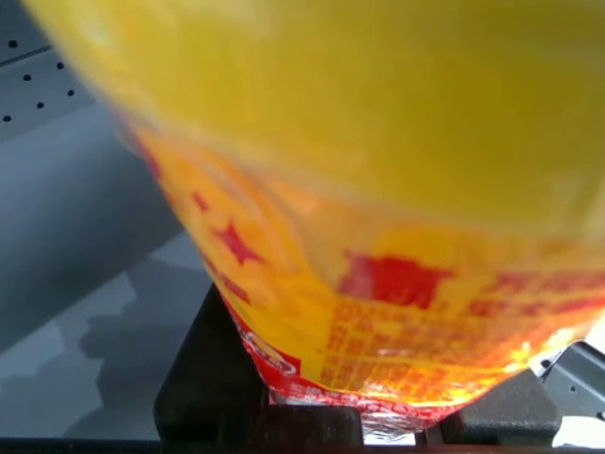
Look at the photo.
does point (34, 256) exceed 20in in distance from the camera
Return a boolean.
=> False
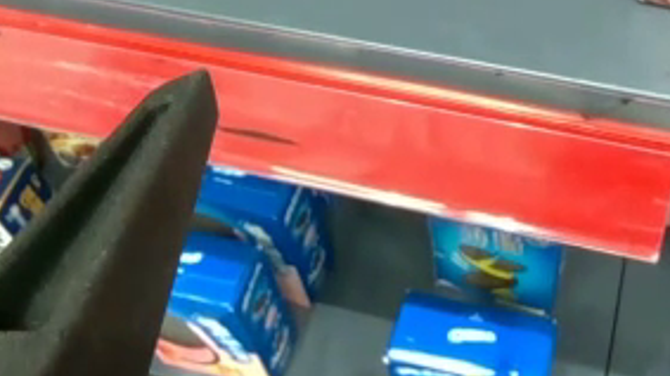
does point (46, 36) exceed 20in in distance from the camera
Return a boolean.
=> False
